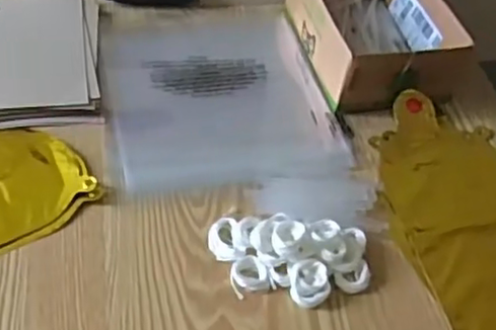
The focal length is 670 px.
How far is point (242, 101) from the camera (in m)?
0.641
